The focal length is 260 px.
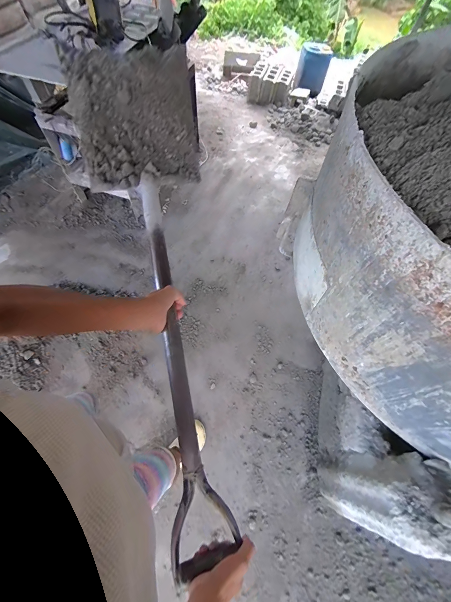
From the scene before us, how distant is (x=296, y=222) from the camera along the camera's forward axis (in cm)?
103.1

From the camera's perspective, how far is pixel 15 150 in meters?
1.958

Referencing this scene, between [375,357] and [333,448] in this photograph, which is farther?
[333,448]

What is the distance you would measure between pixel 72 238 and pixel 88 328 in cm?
175.3

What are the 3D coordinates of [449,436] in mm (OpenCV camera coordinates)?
(491, 297, 559)

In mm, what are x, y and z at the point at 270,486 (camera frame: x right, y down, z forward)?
(193, 793, 1094)

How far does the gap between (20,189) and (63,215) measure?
0.493m

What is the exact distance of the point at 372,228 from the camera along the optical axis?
48.4 cm

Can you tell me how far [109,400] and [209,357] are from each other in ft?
1.753

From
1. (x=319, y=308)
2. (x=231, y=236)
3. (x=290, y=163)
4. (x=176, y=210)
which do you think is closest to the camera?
(x=319, y=308)

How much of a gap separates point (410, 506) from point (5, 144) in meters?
2.940

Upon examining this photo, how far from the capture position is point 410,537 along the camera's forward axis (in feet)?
1.928

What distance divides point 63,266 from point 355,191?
176.6 cm

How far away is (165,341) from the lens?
47.9 cm

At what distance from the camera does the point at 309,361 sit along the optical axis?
1316 mm

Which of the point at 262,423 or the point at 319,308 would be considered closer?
the point at 319,308

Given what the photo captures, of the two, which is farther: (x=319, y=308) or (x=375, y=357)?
(x=319, y=308)

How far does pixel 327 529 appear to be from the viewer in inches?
40.19

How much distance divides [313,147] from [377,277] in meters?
2.419

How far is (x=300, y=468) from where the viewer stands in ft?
3.667

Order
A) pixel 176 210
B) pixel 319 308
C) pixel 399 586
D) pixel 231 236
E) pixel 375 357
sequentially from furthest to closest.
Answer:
pixel 176 210 → pixel 231 236 → pixel 399 586 → pixel 319 308 → pixel 375 357

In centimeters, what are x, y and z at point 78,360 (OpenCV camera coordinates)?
(-77.8, 31.4, 135.6)

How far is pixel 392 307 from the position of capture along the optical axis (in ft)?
1.622
